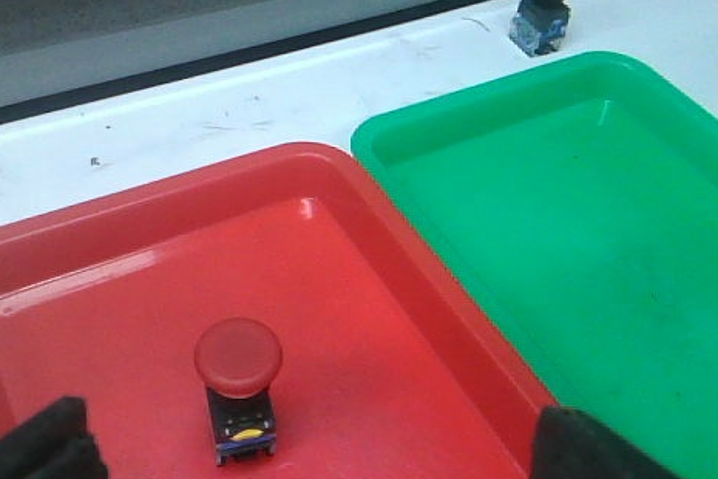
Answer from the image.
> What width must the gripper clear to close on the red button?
3.6 centimeters
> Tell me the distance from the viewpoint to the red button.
32.3 centimeters
